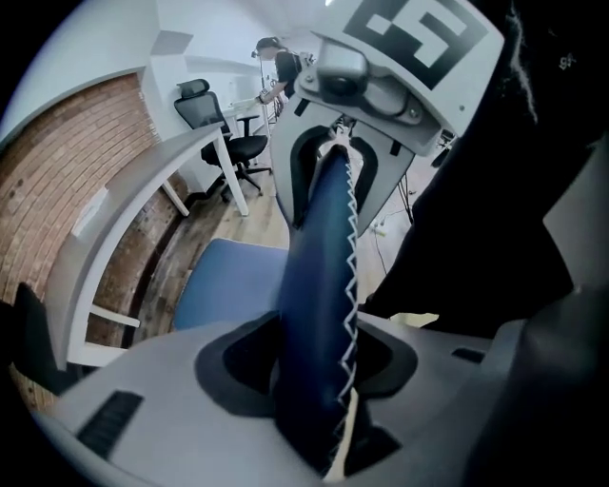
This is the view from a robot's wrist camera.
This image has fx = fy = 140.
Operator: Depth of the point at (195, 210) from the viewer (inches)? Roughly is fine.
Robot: It's about 49 in away.
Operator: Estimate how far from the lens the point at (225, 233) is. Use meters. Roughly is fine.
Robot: 1.08 m, roughly.
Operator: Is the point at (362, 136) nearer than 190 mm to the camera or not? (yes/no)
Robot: yes
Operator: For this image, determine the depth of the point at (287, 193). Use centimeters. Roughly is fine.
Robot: Close to 11 cm.
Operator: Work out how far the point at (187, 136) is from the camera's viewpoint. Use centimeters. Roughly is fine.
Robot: Approximately 53 cm.
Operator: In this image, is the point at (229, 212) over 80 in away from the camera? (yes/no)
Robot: no
